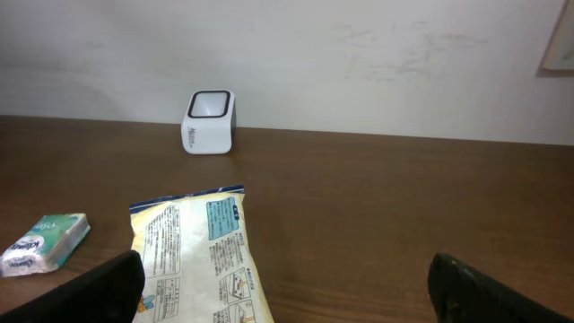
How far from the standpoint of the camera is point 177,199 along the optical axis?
0.35 meters

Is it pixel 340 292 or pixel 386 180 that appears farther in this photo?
pixel 386 180

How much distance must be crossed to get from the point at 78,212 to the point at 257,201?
249mm

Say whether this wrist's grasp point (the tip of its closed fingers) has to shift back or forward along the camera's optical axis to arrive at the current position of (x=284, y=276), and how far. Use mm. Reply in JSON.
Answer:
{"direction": "forward", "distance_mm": 206}

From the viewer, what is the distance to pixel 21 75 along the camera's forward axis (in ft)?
2.30

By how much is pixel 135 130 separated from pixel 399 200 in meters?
0.57

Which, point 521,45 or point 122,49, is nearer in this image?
point 521,45

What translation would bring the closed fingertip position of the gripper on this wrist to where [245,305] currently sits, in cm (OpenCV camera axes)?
(-3.1, 8.2, 13.8)

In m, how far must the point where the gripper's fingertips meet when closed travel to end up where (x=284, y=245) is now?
0.25

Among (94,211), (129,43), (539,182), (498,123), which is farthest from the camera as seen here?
(129,43)

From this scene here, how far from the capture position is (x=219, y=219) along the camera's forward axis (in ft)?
1.05

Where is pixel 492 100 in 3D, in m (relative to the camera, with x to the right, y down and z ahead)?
(0.389, -0.113, 0.539)

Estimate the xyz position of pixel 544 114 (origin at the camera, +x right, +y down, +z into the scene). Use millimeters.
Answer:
(484, -85, 535)

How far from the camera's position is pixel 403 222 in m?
0.37

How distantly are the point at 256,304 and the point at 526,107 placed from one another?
600 millimetres

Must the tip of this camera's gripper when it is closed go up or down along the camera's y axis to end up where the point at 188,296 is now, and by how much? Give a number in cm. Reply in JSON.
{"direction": "down", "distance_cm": 8.2}

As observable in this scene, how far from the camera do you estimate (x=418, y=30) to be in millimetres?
506

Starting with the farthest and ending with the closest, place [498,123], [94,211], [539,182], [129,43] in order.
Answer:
[129,43], [498,123], [539,182], [94,211]

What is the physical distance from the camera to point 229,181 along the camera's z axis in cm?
46.2

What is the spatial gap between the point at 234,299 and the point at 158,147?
0.42m

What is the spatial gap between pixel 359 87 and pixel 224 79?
10.93 inches

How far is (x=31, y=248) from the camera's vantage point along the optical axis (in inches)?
11.48

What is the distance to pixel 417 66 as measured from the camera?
0.53 meters

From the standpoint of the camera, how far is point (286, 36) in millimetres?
550

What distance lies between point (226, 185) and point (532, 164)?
515mm

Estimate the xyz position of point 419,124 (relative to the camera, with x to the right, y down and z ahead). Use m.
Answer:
(0.272, -0.073, 0.585)
